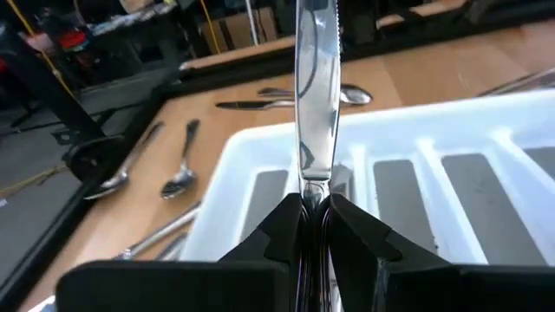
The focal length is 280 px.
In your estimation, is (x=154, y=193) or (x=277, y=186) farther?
(x=154, y=193)

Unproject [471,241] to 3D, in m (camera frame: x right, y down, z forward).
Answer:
(0.133, 0.057, 0.193)

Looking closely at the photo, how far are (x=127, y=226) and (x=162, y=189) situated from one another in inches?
2.08

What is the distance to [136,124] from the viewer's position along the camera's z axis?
450 mm

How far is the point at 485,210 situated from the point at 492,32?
0.333 metres

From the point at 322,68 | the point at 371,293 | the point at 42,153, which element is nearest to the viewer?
the point at 371,293

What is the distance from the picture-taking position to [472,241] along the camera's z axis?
0.634 ft

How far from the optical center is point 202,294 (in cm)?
3.6

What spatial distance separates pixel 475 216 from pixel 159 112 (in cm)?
48.0

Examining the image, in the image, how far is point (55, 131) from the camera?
2854mm

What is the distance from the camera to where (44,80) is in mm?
1722

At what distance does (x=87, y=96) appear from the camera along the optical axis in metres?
3.570

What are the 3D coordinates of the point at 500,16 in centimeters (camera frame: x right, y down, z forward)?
(31.3, -20.2, 39.3)

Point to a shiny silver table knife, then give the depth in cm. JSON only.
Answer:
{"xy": [316, 95], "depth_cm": 9.9}

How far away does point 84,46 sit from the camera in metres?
1.892

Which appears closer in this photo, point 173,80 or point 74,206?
point 74,206

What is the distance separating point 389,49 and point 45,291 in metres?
0.520

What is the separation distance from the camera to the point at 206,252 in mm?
210
